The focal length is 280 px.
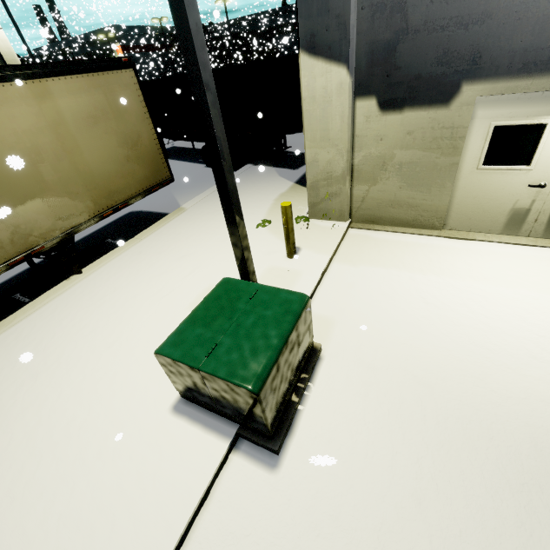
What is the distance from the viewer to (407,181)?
5.77 metres

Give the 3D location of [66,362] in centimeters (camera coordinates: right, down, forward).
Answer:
(-322, 136, 430)

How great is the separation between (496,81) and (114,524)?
7566 mm

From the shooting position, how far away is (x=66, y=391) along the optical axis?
12.7ft

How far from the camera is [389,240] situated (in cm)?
610

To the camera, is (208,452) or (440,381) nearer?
(208,452)

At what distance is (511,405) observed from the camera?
3.13 metres

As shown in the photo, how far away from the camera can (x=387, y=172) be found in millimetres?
5845

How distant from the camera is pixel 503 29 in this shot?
13.2ft

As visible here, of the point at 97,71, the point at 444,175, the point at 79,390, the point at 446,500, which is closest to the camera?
the point at 446,500

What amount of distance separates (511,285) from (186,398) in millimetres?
5309

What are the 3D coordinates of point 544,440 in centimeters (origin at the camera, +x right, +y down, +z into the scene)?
(276, 170, 283)

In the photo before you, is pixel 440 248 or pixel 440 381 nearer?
pixel 440 381

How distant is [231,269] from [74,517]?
13.3ft

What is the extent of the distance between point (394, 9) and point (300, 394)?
5952 mm

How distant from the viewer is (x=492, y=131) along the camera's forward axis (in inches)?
189

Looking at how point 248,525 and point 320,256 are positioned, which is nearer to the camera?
point 248,525

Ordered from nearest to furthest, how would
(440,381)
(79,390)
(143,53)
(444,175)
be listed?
(440,381), (79,390), (444,175), (143,53)

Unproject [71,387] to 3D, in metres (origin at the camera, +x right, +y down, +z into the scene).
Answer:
(-2.86, 1.58, 3.92)

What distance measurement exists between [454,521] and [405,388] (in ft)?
4.13

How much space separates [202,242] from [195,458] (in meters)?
4.81

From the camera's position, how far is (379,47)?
4.73m

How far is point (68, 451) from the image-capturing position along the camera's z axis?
127 inches
